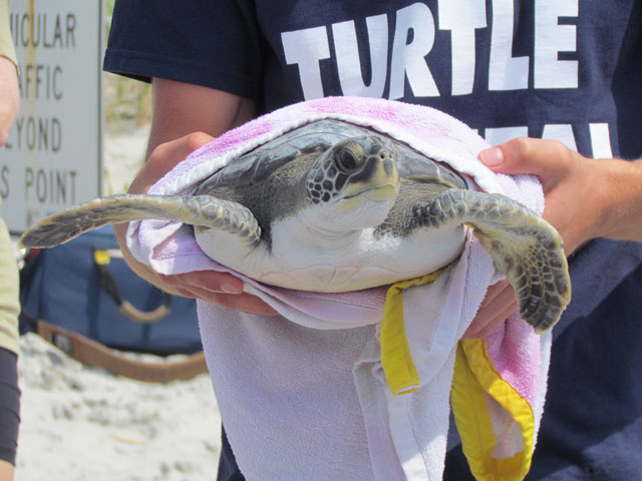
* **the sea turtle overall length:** 1.4ft.
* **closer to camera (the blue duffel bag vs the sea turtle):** The sea turtle.
